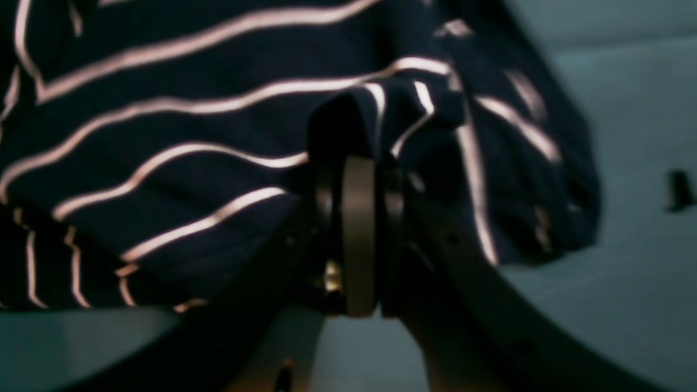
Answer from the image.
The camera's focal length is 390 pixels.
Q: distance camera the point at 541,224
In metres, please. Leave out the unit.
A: 0.145
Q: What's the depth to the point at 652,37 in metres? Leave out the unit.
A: 0.158
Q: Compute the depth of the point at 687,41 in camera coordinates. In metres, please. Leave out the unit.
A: 0.156
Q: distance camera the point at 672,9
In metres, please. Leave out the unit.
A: 0.156
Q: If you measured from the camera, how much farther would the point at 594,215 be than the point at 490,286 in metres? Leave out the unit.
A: 0.096
